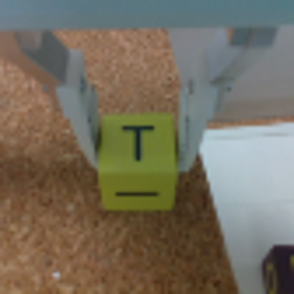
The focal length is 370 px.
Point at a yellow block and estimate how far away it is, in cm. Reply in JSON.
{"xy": [138, 166], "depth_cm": 15.7}
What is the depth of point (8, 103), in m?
0.224
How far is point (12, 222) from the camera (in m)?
0.176
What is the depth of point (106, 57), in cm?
25.2
